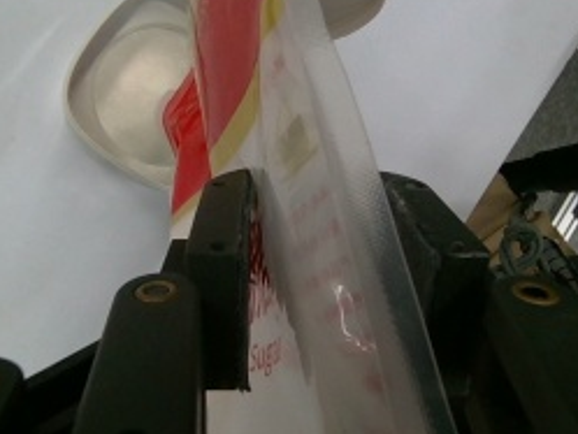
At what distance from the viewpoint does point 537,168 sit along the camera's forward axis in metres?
0.584

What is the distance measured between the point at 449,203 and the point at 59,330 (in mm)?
284

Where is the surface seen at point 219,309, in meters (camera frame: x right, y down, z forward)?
(-0.011, 0.015, 0.080)

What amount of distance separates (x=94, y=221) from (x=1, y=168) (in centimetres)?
5.7

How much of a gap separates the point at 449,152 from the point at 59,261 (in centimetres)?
28.0

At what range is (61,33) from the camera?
0.272m

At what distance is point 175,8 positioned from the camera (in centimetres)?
21.0

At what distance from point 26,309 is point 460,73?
335 millimetres

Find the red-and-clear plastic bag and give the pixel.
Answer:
(282, 138)

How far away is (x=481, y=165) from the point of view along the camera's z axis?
1.300 feet

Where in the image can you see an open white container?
(124, 91)

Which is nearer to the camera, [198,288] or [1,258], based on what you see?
[198,288]

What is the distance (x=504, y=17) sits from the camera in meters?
0.389

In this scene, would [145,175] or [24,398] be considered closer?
[24,398]

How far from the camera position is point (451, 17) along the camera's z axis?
371 mm

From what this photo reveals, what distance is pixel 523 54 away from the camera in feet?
1.312

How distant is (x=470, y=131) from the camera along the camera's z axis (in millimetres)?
388

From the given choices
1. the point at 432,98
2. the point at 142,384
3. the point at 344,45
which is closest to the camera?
the point at 142,384

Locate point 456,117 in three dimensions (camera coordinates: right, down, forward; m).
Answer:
(0.124, -0.075, 0.382)
